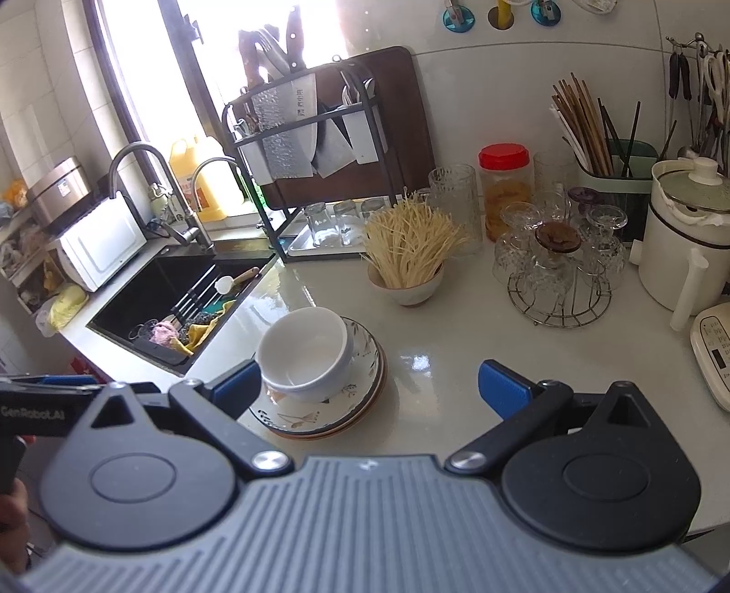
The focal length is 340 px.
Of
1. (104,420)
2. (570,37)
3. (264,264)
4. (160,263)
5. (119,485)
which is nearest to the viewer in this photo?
(119,485)

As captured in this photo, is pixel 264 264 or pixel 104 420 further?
pixel 264 264

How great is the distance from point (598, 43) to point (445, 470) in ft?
2.178

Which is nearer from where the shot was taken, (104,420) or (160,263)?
(104,420)

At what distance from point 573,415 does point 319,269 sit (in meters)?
0.636

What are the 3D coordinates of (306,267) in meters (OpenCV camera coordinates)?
(-0.136, -0.032, 0.711)

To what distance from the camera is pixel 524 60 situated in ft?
1.478

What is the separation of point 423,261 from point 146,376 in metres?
0.581

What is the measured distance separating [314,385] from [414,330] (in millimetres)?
194

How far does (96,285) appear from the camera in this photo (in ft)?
3.181

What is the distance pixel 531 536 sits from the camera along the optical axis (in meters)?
0.035

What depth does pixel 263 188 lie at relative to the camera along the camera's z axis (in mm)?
768

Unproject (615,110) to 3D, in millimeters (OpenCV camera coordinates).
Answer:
(444, -311, 431)

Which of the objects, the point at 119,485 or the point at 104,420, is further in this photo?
the point at 104,420

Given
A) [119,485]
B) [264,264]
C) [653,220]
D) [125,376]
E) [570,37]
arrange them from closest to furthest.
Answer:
[119,485] → [653,220] → [570,37] → [125,376] → [264,264]

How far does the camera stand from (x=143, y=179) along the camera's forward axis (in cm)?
120.2

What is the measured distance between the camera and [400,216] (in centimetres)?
51.8

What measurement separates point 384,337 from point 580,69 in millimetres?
575

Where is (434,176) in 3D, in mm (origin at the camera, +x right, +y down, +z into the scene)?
(110, -180, 550)

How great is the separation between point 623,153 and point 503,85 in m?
0.246

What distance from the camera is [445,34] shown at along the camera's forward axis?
1.549 feet

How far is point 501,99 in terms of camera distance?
1.687 ft

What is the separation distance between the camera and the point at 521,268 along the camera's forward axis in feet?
1.409
